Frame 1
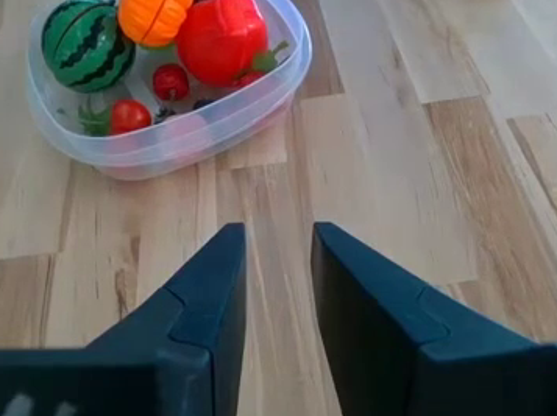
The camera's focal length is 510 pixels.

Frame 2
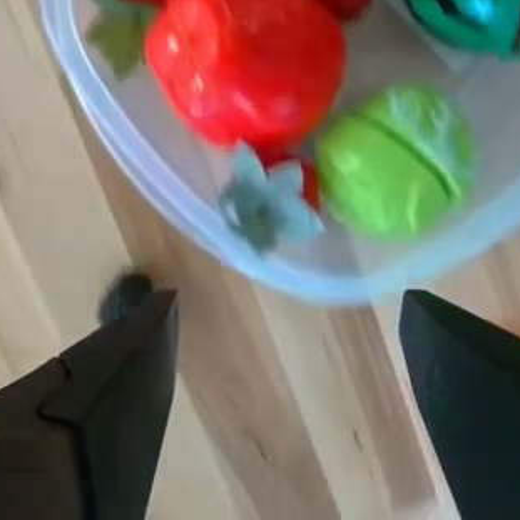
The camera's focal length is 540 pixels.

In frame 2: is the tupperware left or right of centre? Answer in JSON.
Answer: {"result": "right"}
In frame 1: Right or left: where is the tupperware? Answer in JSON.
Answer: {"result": "left"}
